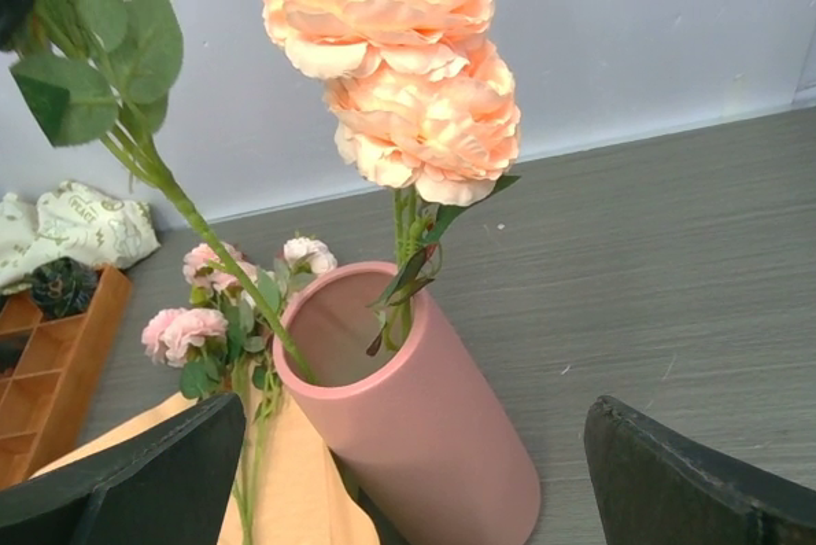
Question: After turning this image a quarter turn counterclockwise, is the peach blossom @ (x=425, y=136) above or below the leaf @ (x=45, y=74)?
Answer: above

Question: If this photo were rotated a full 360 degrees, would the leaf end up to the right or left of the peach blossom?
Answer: left

